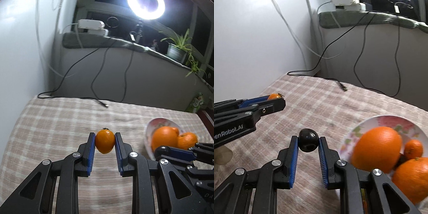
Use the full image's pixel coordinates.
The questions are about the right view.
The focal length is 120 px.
Prompt: Tell me if the small dark round fruit at (308, 140) would slide into a 50 millimeters opening without touching the sides.
Response: yes

Prompt: For the flowered plate at (384, 120) and the small dark round fruit at (308, 140), which is farther from the camera?
Response: The flowered plate is more distant.

